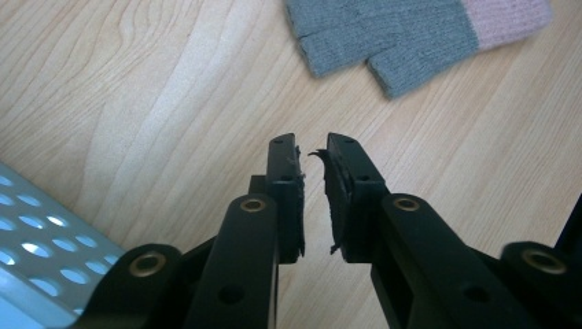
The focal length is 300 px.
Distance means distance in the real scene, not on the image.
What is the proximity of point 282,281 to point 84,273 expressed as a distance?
89mm

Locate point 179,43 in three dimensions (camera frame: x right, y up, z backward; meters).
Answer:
(-0.063, 0.069, -0.169)

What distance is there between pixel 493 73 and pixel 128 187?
0.230 metres

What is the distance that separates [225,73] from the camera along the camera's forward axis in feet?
0.555

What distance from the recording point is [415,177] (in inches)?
6.82

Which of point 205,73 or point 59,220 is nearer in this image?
point 59,220

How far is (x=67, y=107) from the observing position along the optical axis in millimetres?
156

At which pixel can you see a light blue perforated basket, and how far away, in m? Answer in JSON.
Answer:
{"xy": [33, 247], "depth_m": 0.097}

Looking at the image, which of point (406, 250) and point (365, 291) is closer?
point (406, 250)

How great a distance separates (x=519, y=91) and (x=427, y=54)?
6.8 centimetres

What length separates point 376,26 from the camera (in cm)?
18.0

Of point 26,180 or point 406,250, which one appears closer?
point 406,250

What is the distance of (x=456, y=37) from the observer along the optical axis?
0.184 meters

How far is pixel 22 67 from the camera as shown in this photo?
157 mm

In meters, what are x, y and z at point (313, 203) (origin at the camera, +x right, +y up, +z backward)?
(0.013, -0.022, -0.163)

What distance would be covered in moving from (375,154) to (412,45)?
0.234 feet

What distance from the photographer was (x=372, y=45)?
0.582 ft

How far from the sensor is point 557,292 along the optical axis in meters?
0.053
